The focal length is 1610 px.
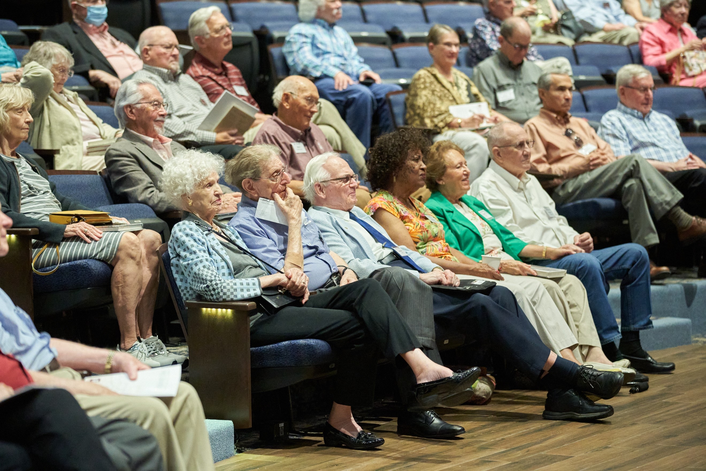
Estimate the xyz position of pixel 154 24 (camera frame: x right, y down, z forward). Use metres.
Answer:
(-1.38, -1.46, 11.17)

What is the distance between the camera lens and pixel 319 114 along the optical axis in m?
8.66

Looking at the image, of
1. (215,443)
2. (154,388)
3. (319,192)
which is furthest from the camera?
(319,192)

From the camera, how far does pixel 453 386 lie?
4.80 meters

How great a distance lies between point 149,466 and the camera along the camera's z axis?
291cm

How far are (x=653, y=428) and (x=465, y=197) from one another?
2.12 meters

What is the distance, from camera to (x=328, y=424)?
16.6 feet

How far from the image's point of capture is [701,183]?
873 cm

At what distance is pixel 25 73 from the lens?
21.5ft

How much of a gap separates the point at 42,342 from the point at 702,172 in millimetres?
5921

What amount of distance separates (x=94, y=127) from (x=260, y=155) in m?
2.10

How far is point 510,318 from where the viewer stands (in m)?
5.47

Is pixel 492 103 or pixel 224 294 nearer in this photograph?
pixel 224 294

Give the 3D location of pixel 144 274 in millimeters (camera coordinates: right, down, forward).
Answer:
(-700, 131, 5414)

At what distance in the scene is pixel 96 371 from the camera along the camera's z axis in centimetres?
343

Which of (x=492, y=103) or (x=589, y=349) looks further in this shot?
(x=492, y=103)

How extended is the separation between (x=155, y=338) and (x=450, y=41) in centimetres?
455

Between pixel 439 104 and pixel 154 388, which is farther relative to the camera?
pixel 439 104

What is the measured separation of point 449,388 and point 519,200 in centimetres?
262

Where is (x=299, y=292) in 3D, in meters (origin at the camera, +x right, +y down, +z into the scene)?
(-0.17, 0.18, 5.09)

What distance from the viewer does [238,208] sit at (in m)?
5.54

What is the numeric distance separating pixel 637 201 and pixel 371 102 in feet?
6.08

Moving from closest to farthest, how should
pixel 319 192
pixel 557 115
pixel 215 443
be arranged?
pixel 215 443 < pixel 319 192 < pixel 557 115
